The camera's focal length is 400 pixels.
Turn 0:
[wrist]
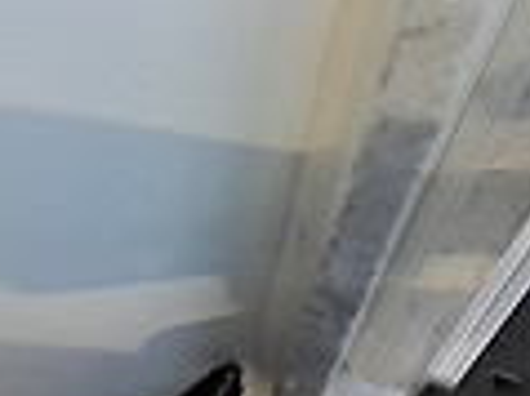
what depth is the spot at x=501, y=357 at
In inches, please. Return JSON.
{"answer_in": 52.2}
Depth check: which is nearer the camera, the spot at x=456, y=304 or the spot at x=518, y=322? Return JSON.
{"answer": "spot at x=456, y=304"}
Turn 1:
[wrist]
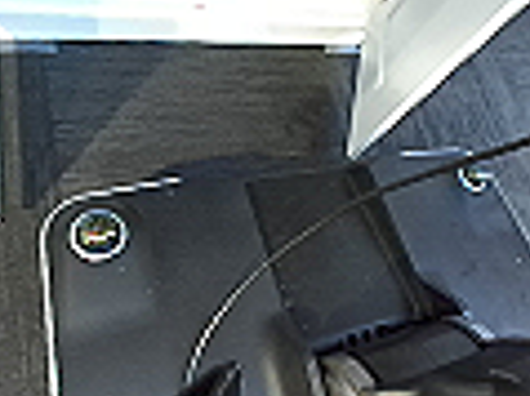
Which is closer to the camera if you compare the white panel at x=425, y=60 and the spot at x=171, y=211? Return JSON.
{"answer": "spot at x=171, y=211"}
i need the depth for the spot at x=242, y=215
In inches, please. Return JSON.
{"answer_in": 19.4}
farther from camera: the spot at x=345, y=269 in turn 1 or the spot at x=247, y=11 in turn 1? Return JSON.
{"answer": "spot at x=247, y=11 in turn 1"}
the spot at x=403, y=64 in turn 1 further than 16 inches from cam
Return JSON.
{"answer": true}
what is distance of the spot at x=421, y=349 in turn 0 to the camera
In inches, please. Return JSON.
{"answer_in": 6.8}
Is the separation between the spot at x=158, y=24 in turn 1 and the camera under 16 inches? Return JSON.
{"answer": false}
